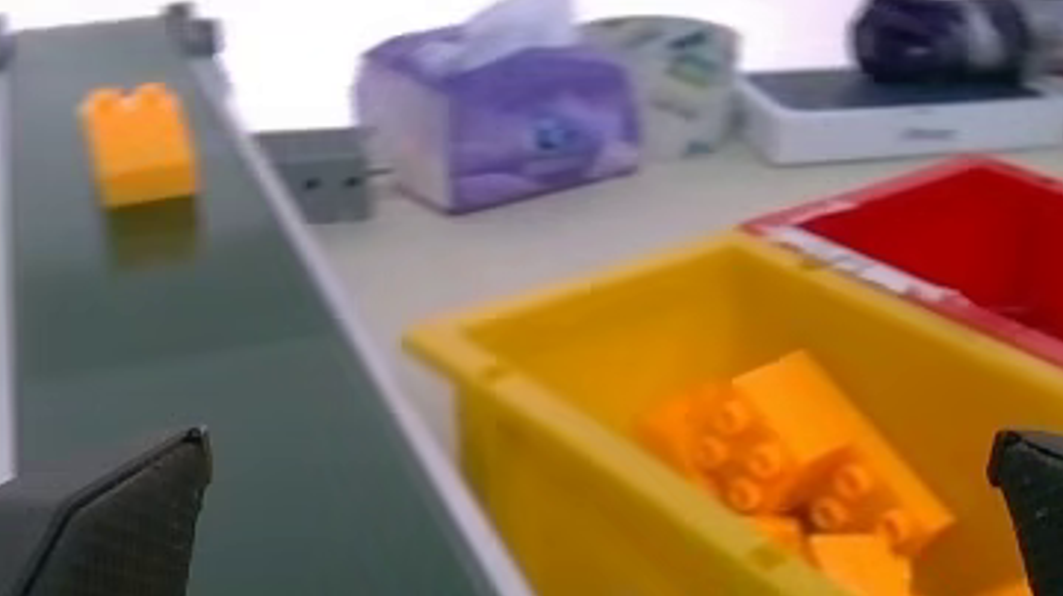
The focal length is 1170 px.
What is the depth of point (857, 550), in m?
0.285
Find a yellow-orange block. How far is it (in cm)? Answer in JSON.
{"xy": [137, 137], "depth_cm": 40.2}
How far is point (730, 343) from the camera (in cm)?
35.4
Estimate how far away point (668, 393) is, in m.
0.346
